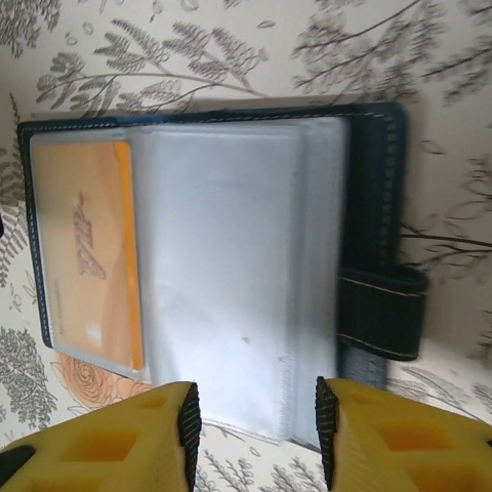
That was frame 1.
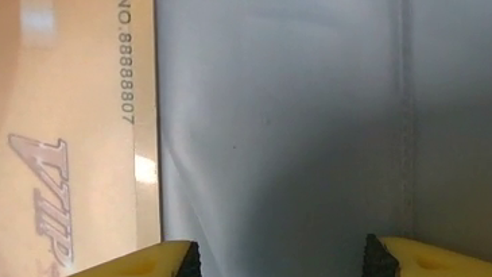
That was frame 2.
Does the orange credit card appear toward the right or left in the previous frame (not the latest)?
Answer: left
